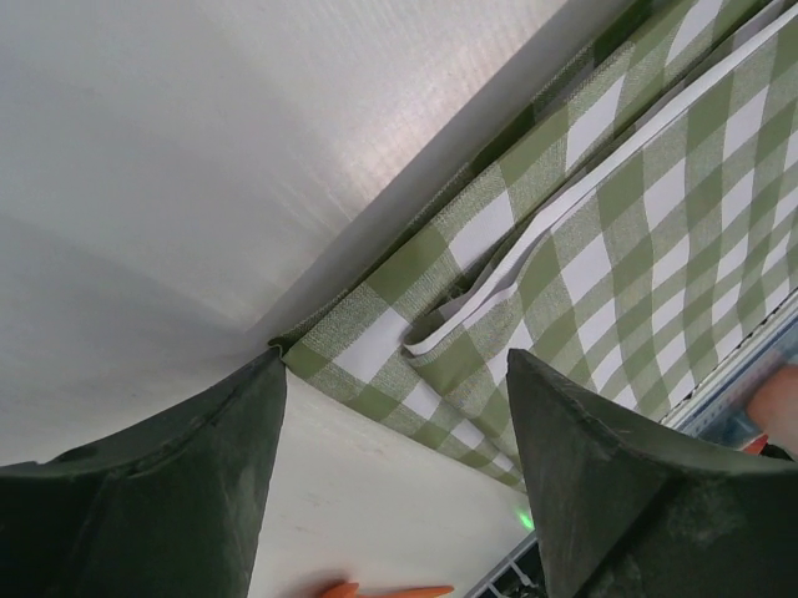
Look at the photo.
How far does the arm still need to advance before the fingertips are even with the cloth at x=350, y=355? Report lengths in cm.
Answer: 0.6 cm
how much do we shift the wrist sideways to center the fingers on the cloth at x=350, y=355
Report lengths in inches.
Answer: left: 0.6 in
